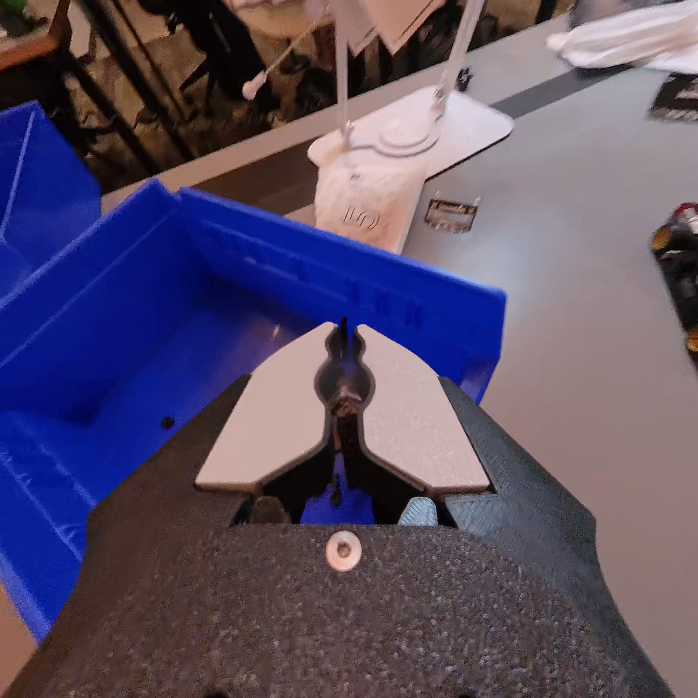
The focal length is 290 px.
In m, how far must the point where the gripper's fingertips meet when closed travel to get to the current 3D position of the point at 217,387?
0.166

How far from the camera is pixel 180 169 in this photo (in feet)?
1.417

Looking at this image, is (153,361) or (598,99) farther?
(598,99)

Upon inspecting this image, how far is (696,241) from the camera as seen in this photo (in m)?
0.224

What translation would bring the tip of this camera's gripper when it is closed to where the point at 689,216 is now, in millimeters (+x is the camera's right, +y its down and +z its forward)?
(279, -99, 96)

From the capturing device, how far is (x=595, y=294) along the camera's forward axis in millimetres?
244

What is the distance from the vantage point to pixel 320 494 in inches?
8.05

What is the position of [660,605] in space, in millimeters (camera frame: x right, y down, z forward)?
(167, 137, 157)

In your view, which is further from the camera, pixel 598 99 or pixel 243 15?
pixel 598 99

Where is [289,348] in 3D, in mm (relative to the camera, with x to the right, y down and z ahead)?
(-22, 0, 107)

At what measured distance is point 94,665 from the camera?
0.123 ft

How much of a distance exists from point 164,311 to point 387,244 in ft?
0.742

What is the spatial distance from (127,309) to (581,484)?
369 millimetres

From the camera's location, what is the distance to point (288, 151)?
0.413m

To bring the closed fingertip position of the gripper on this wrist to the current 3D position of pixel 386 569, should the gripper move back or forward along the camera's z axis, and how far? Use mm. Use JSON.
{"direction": "back", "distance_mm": 96}

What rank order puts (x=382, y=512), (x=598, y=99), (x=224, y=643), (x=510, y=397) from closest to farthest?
(x=224, y=643)
(x=382, y=512)
(x=510, y=397)
(x=598, y=99)

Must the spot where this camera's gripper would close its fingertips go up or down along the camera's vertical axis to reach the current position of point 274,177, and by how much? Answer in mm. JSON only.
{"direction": "up", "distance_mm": 218}

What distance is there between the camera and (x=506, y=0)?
2049 mm

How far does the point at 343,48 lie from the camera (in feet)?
0.909

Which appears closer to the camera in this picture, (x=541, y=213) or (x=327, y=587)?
(x=327, y=587)

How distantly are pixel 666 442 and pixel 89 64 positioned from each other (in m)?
4.864

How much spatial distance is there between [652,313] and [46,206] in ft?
1.847

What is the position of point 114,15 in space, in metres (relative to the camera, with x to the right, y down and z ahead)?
(-1.315, -1.868, 1.640)

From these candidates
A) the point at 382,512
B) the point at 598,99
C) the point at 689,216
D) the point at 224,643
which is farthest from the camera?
the point at 598,99

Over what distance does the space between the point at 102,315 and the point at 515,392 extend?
0.333m

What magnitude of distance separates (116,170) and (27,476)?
2.475 metres

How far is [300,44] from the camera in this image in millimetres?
2341
